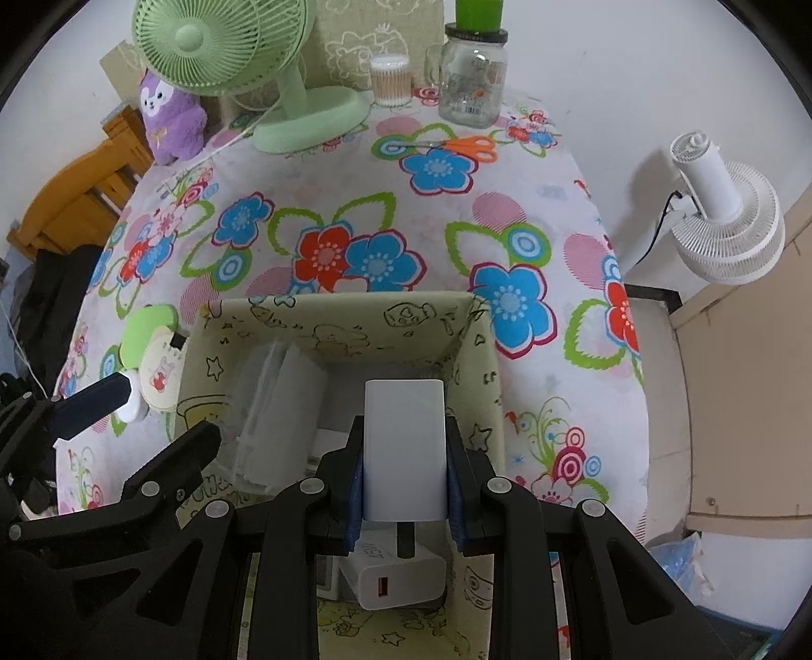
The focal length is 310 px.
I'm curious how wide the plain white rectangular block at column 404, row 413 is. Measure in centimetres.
~2.5 centimeters.

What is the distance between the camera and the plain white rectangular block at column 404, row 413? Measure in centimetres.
~9.6 centimeters.

